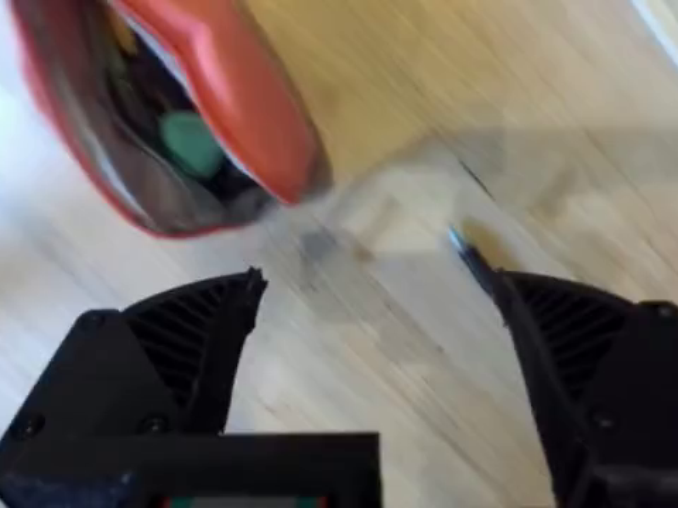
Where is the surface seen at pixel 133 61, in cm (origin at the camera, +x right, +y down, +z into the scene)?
(-11.9, -11.3, 30.8)

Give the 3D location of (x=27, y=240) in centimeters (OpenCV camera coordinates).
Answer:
(-21.9, -1.0, 38.0)

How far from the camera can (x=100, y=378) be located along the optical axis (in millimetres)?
131

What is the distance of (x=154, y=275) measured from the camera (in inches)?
14.42

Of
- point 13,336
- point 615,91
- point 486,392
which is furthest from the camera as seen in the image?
point 13,336

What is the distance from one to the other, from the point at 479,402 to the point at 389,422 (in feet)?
0.21

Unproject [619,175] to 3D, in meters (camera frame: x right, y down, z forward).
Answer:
(0.168, -0.047, 0.298)

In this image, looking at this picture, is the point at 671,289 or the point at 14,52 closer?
the point at 671,289

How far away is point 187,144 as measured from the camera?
0.30 m

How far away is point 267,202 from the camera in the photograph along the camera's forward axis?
34.2 centimetres

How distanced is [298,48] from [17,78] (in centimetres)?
19.4

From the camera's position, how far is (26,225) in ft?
1.24

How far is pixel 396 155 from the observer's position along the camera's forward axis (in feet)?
1.05

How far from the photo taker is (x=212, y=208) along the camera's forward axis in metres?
0.31

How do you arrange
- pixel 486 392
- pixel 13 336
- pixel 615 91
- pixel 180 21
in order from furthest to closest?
pixel 13 336 → pixel 486 392 → pixel 615 91 → pixel 180 21

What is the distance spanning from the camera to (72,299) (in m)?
0.38

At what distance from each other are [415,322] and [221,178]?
153 mm

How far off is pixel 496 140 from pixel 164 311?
8.88 inches

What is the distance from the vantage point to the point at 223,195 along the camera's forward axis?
1.046 ft

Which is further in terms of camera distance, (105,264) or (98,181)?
(105,264)

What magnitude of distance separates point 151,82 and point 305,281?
152 millimetres

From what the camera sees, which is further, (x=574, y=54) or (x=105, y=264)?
(x=105, y=264)

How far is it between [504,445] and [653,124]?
0.22 m
